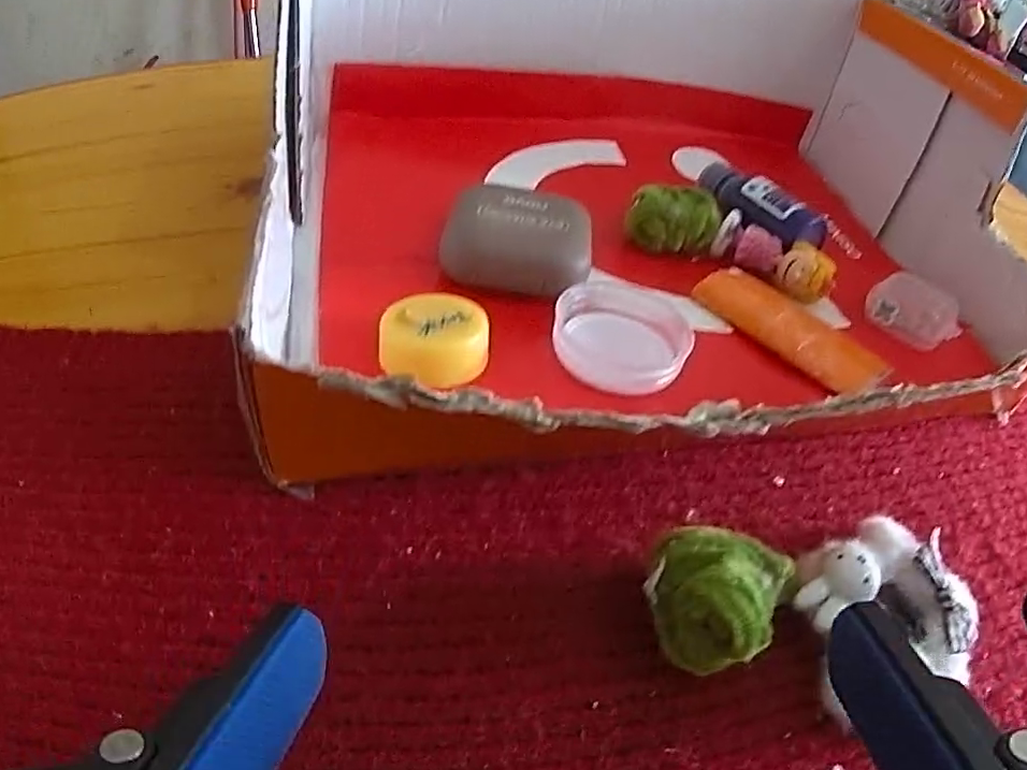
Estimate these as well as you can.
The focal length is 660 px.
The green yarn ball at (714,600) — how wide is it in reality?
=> 30 mm
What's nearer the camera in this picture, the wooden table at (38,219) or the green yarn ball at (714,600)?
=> the green yarn ball
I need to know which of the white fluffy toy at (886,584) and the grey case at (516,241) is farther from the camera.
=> the grey case
